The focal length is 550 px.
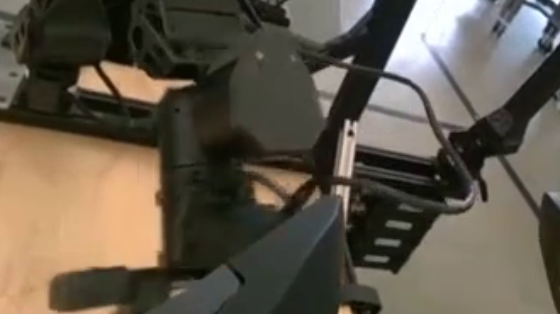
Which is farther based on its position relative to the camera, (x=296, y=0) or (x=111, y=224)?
(x=296, y=0)

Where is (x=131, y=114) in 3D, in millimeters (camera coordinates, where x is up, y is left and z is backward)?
(56, 185, -753)

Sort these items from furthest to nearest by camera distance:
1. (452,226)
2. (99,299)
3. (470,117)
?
(470,117) > (452,226) > (99,299)

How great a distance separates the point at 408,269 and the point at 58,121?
1.537 metres

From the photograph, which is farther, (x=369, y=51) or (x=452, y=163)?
(x=452, y=163)

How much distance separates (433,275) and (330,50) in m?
1.507

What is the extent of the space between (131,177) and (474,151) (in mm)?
500

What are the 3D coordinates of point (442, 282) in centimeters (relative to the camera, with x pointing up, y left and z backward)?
(-46.4, -59.6, -198.3)

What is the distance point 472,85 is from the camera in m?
3.526

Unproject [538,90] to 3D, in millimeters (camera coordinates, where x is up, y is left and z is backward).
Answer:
(95, -378, -749)

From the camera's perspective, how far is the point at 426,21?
4223mm

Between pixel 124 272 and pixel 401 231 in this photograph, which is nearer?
pixel 124 272

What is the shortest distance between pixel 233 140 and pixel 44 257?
0.330m

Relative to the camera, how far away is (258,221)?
14.25 inches

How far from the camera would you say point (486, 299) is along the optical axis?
197.7cm

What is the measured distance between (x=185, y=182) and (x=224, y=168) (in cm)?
2.5

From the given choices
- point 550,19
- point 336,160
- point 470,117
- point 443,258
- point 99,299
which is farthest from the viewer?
point 550,19

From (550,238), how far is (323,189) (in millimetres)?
694

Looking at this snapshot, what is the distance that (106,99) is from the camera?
75.4cm

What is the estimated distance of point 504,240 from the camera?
7.589 ft

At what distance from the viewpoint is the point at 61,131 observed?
718mm

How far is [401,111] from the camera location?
291.0cm

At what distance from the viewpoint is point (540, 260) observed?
7.478 feet
